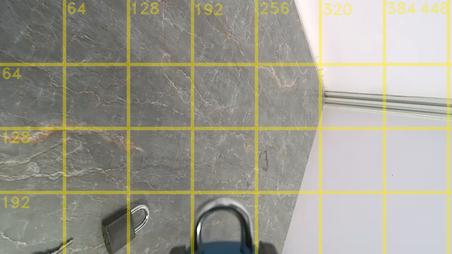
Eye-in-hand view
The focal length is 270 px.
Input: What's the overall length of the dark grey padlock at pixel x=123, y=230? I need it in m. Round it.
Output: 0.05
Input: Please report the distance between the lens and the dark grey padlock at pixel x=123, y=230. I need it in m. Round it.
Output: 0.27
